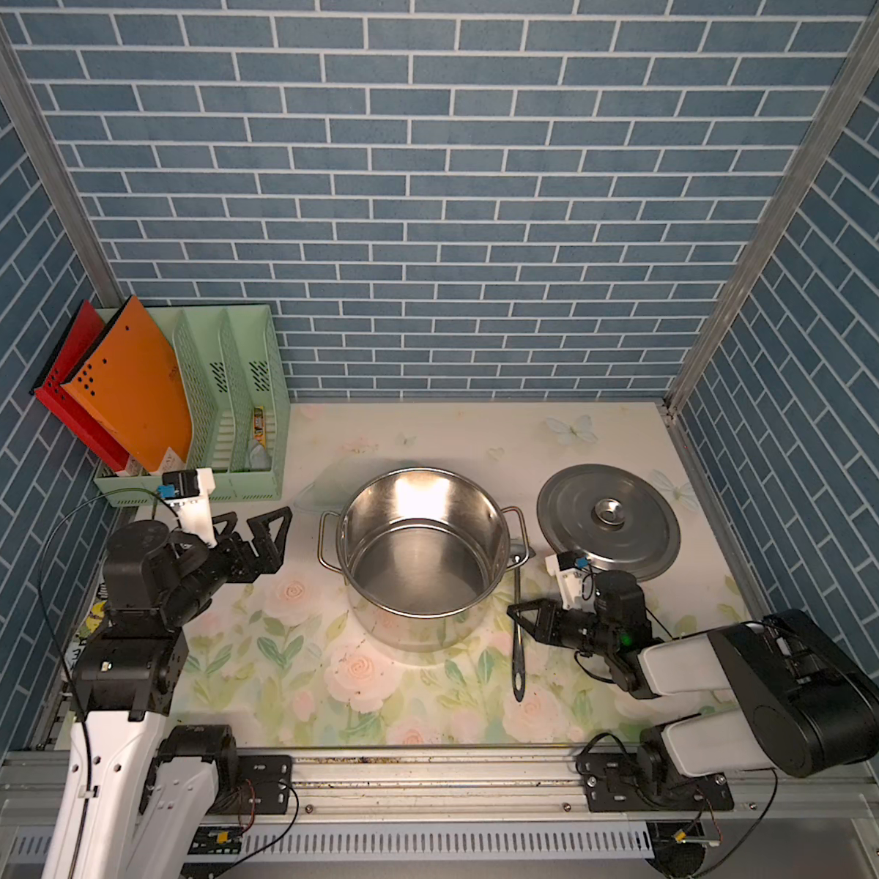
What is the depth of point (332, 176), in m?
0.883
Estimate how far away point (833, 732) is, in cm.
43.5
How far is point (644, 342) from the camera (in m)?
1.148
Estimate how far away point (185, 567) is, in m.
0.580
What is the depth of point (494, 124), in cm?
81.8
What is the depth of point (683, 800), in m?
0.688
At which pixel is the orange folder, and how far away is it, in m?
(137, 392), 1.017 m
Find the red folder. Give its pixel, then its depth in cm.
(87, 324), 91.7 cm
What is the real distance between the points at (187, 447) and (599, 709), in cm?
84.5
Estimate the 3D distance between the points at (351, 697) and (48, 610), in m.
0.505
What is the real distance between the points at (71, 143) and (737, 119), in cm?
102.8
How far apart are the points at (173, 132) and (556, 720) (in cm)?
106.9
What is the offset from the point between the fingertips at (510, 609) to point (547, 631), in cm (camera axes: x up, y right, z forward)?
-0.2, 3.4, -10.5
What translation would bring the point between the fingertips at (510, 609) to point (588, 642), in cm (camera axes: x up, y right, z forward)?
-1.4, 9.1, -11.3
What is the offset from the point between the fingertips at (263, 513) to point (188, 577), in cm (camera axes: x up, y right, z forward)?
-5.3, -4.6, -13.2
